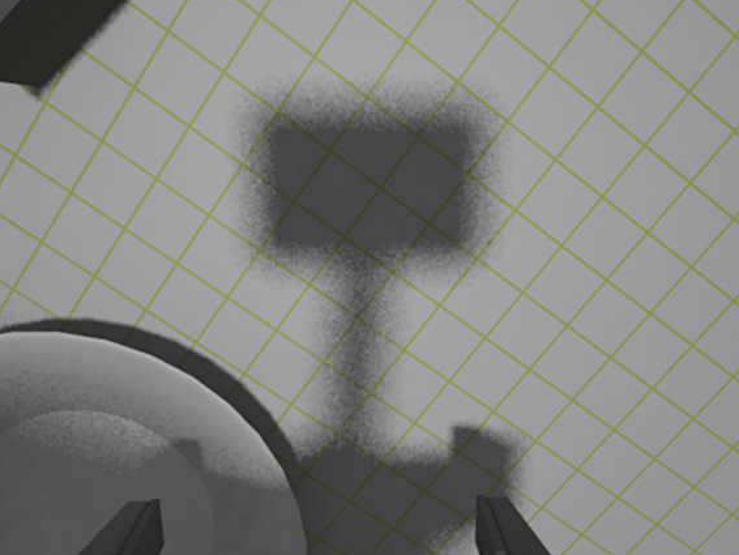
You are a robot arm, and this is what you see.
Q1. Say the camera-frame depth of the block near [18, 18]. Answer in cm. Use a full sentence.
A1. The range from the camera to the block near [18, 18] is 13.1 centimeters.

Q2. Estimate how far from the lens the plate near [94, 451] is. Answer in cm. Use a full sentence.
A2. The estimated depth of the plate near [94, 451] from the camera is 19.1 centimeters.

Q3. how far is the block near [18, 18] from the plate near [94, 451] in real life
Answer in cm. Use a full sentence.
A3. The plate near [94, 451] and the block near [18, 18] sit about 13.3 centimeters from each other.

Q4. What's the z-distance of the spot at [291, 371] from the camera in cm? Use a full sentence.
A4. The image puts the spot at [291, 371] at a depth of 19.1 centimeters.

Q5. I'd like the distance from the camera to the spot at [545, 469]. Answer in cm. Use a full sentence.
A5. The spot at [545, 469] has a depth from the camera of 20.2 centimeters.

